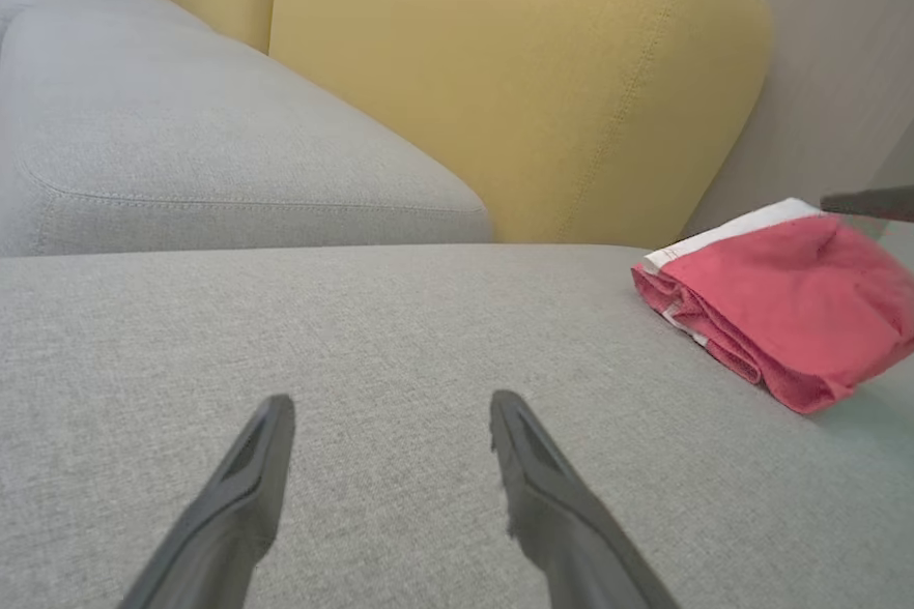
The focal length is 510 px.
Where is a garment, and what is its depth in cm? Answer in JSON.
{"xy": [792, 302], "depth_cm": 32.4}
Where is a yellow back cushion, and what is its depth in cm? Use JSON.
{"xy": [514, 95], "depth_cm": 69.3}
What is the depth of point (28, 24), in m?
0.92
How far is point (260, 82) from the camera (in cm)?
80.7
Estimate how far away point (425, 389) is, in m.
0.22
